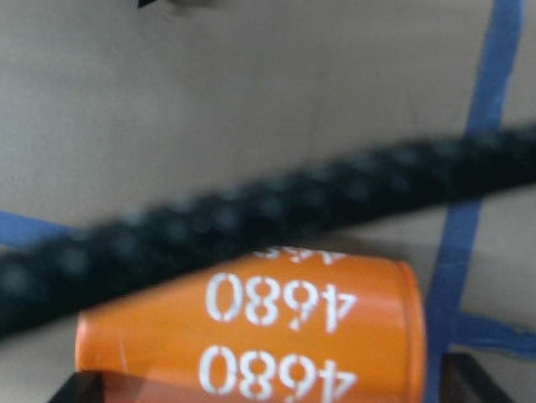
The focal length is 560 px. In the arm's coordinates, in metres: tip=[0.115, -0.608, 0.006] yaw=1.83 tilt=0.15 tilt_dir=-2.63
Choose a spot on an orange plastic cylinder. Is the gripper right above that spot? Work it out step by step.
Orange plastic cylinder: pixel (254, 353)
Where the gripper would land: (264, 369)
Offset right in the picture: about -0.003 m
Offset up in the picture: about 0.012 m
Picture right, in the arm's axes = (cos(yaw), sin(yaw)) = (cos(1.83), sin(1.83)) = (-0.256, 0.967)
Picture up, in the arm's axes = (-sin(yaw), cos(yaw)) = (-0.967, -0.256)
Move = offset right * picture right + offset up * picture up = -0.003 * (-0.256, 0.967) + 0.012 * (-0.967, -0.256) = (-0.011, -0.006) m
Goal = tip + move = (0.115, -0.608) + (-0.011, -0.006) = (0.104, -0.614) m
Length of the move = sqrt((-0.011)^2 + (-0.006)^2) = 0.013 m
Lined up (within 0.02 m)? 0.013 < 0.02, so yes
